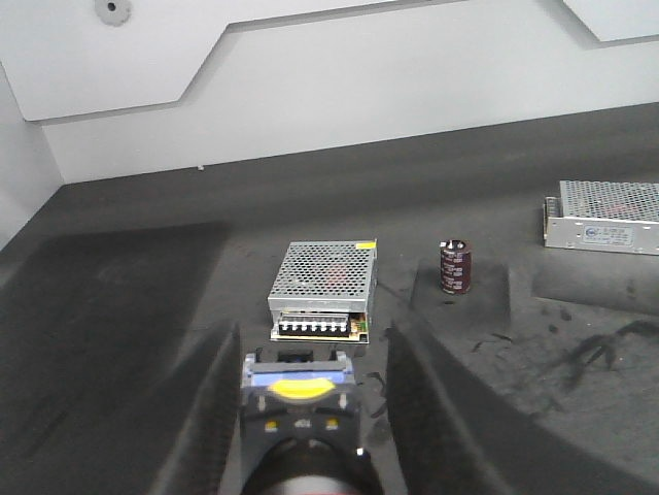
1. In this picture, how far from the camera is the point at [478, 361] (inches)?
17.4
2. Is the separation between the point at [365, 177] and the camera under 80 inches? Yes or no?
Yes.
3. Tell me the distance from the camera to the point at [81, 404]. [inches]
18.0
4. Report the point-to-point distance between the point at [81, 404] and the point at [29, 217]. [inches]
19.0
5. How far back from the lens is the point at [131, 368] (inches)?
19.2
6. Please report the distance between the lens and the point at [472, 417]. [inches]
3.0
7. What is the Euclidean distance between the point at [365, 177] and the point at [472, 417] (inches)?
29.4
